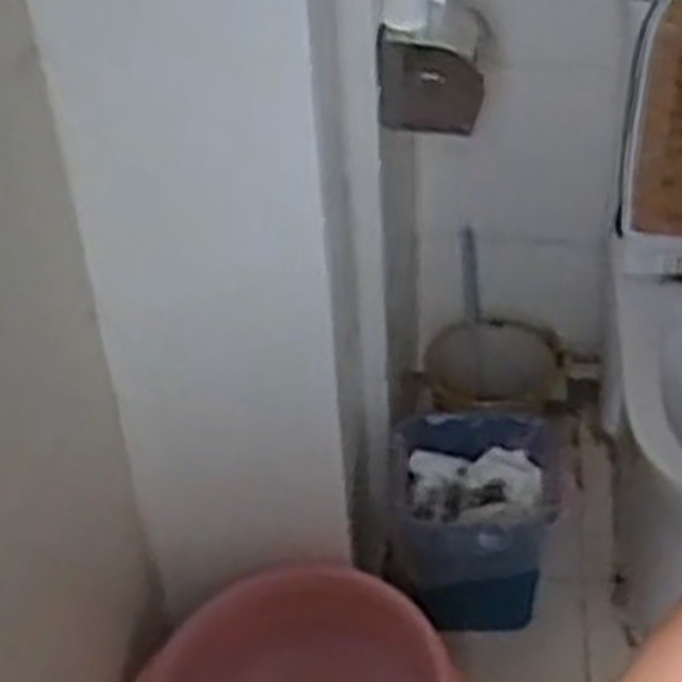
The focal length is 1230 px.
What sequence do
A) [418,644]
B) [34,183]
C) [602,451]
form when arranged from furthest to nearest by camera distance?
[602,451]
[418,644]
[34,183]

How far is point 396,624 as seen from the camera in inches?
57.86

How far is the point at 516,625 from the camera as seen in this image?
1678 mm

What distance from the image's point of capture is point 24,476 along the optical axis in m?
1.420

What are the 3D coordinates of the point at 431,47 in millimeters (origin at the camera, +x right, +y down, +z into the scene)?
(108, -347, 1480)

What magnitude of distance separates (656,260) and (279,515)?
606mm

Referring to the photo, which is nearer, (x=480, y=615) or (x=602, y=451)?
(x=480, y=615)

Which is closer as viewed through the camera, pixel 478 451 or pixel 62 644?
pixel 62 644

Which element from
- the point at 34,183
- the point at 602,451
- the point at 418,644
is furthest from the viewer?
the point at 602,451

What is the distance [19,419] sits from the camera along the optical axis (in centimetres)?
140.7

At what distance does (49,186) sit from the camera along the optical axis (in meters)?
1.324

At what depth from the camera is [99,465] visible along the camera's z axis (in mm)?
1484

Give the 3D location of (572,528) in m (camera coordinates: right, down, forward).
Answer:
(0.352, 0.286, 1.848)

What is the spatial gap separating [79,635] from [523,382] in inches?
31.20

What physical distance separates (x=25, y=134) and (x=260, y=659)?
0.634 metres

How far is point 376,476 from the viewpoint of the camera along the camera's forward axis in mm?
1675

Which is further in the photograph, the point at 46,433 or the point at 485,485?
the point at 485,485

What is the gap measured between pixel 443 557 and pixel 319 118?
0.560m

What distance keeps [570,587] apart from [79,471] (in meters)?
0.747

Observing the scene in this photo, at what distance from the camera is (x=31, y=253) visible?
1359 mm

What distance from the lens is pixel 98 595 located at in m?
1.495

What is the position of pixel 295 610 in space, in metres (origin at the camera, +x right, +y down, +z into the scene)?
(-0.053, 0.320, 1.453)

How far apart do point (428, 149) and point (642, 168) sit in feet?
1.238
